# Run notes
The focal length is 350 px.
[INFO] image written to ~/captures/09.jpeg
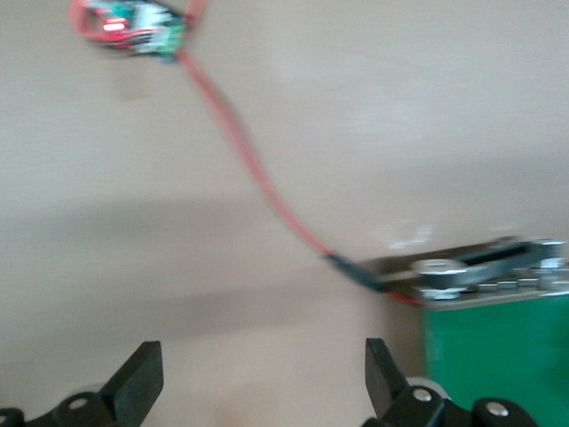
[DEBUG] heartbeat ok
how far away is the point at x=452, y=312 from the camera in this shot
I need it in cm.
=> Looks like 23.1 cm.
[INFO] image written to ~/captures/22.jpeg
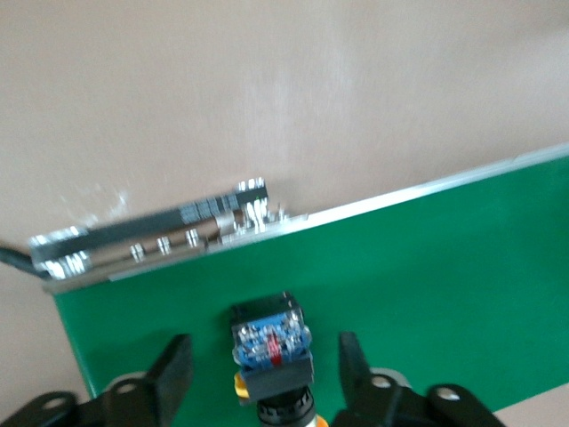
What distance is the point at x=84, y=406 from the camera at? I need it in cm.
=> 10.9 cm from the camera.
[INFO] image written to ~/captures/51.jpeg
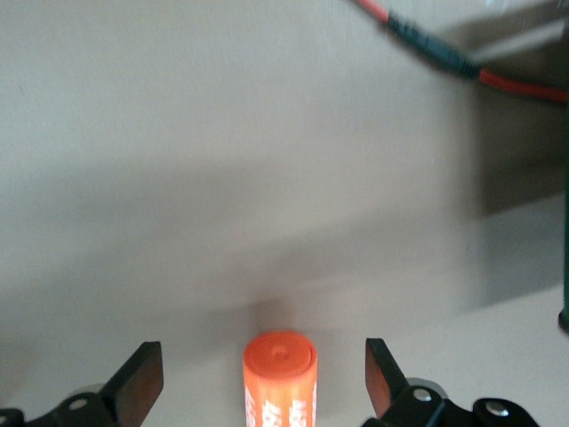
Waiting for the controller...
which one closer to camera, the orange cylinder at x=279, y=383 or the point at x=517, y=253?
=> It looks like the orange cylinder at x=279, y=383 is nearer.
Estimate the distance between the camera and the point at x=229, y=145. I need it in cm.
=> Estimated at 19.0 cm.
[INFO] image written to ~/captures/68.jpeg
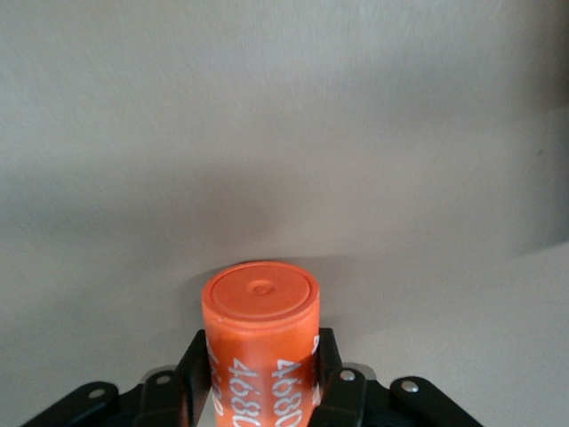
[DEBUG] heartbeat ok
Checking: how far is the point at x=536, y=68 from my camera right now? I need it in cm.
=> Maybe 14.5 cm.
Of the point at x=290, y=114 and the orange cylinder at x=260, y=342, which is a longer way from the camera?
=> the point at x=290, y=114
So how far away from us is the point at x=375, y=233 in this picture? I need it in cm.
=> Depth: 16.0 cm.
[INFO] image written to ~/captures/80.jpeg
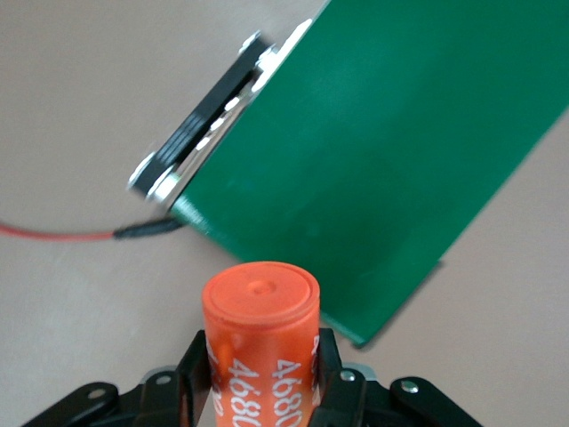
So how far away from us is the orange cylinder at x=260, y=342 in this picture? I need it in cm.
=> 11.6 cm or so.
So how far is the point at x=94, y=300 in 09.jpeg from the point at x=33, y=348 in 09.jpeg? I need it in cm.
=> approx 6.6 cm
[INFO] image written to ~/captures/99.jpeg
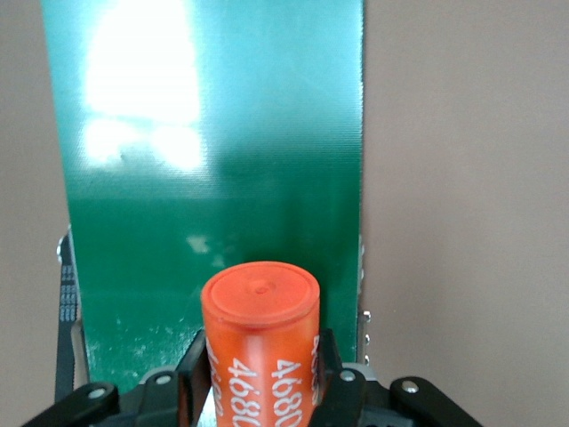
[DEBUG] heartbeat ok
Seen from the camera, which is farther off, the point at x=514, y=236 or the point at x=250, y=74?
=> The point at x=514, y=236 lies farther out.
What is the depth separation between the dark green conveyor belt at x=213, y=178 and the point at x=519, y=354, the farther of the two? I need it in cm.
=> 10.2 cm more distance.
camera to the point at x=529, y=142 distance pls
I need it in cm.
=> About 24.7 cm.
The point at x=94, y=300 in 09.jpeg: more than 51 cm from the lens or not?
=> No
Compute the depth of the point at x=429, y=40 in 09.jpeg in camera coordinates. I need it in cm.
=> It's about 26.5 cm away.
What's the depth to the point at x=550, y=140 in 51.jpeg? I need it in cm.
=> Approximately 20.7 cm.
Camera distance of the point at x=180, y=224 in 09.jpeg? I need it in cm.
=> About 27.4 cm from the camera.
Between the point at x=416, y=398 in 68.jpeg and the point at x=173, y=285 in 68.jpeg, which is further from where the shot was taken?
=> It would be the point at x=173, y=285 in 68.jpeg.
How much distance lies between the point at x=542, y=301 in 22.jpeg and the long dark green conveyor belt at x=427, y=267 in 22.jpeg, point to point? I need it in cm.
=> Somewhere around 8.4 cm.
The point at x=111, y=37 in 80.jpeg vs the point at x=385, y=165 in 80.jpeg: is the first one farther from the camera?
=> Yes
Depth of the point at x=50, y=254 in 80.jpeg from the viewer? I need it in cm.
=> Roughly 26.7 cm from the viewpoint.
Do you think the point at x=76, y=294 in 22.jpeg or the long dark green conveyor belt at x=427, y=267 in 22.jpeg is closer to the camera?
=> Closer: the point at x=76, y=294 in 22.jpeg
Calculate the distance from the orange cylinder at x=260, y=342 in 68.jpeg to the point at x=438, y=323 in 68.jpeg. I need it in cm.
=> I'd say 11.3 cm.
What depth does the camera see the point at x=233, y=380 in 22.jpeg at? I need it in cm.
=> I'd say 18.4 cm.
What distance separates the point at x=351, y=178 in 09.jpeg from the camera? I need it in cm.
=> It's roughly 27.8 cm from the lens.
